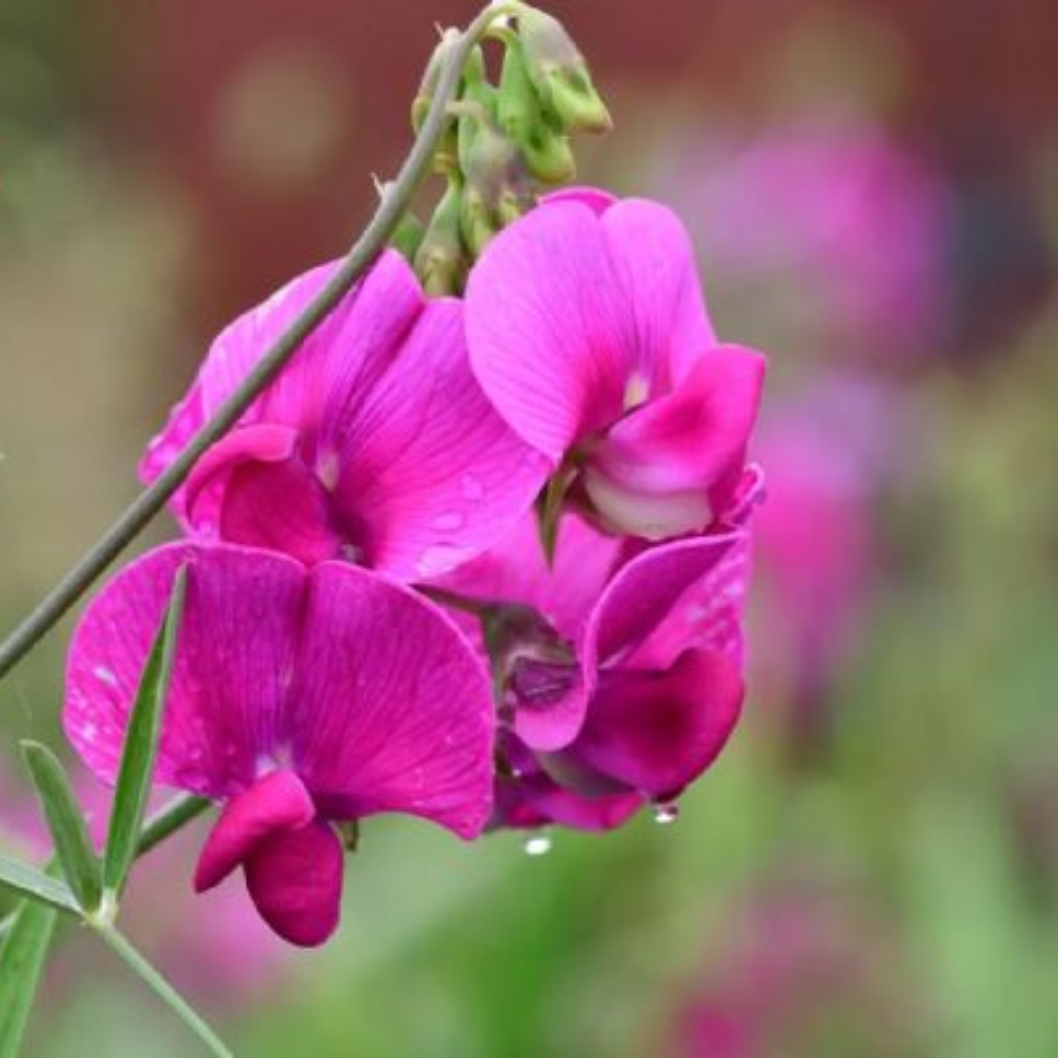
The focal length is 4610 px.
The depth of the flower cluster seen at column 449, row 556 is 31.3 centimeters.
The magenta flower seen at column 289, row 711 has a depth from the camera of 31.8 centimeters.
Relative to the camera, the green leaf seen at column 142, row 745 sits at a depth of 30.7 centimeters.
